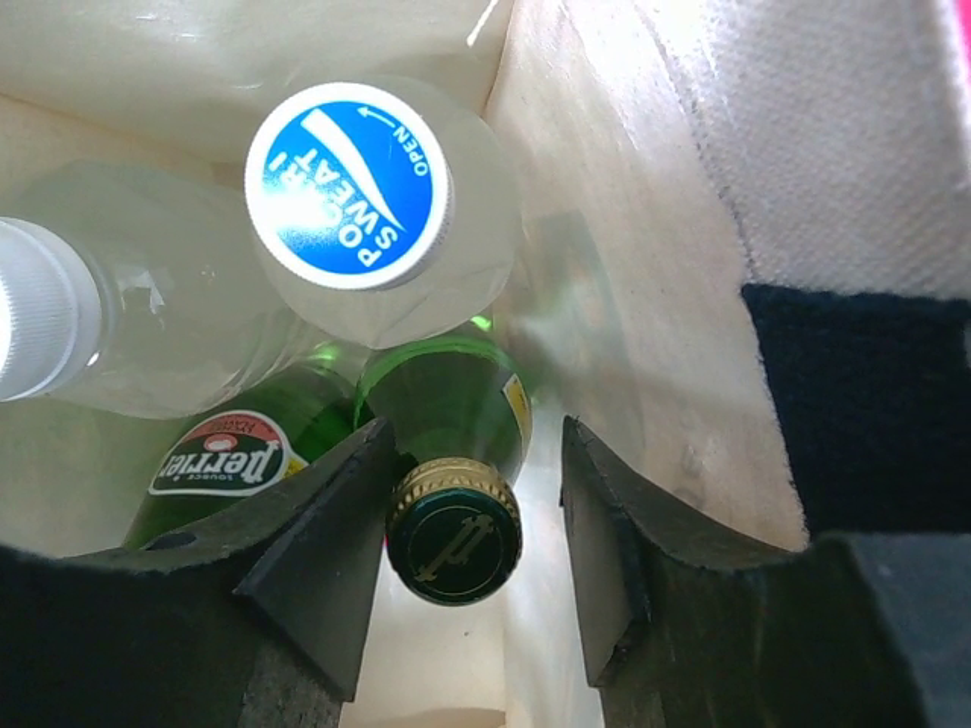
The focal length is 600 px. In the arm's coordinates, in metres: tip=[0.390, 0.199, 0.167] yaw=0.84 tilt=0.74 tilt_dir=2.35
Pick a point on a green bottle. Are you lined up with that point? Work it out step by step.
Green bottle: pixel (270, 431)
Going straight down, the gripper lands at: (475, 435)
Offset right in the picture ≈ -0.066 m
Offset up in the picture ≈ -0.010 m
Picture right, in the arm's axes = (cos(yaw), sin(yaw)) = (cos(0.84), sin(0.84)) = (0.667, 0.745)
Picture up, in the arm's axes = (-sin(yaw), cos(yaw)) = (-0.745, 0.667)
Move = offset right × picture right + offset up × picture up = -0.066 × (0.667, 0.745) + (-0.010) × (-0.745, 0.667) = (-0.037, -0.056) m
Target = tip + move = (0.390, 0.199) + (-0.037, -0.056) = (0.353, 0.143) m
Distance to move = √((-0.037)² + (-0.056)²) = 0.067 m
Lined up (within 0.02 m)? 0.067 ≥ 0.02, so no
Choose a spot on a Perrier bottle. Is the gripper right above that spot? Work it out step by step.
Perrier bottle: pixel (449, 393)
Going straight down, the gripper lands at: (475, 435)
Offset right in the picture ≈ -0.007 m
Offset up in the picture ≈ 0.006 m
Picture right, in the arm's axes = (cos(yaw), sin(yaw)) = (cos(0.84), sin(0.84)) = (0.667, 0.745)
Picture up, in the arm's axes = (-sin(yaw), cos(yaw)) = (-0.745, 0.667)
Move = offset right × picture right + offset up × picture up = -0.007 × (0.667, 0.745) + 0.006 × (-0.745, 0.667) = (-0.009, -0.001) m
Target = tip + move = (0.390, 0.199) + (-0.009, -0.001) = (0.381, 0.198) m
Distance to move = √((-0.009)² + (-0.001)²) = 0.009 m
Lined up (within 0.02 m)? 0.009 < 0.02, so yes
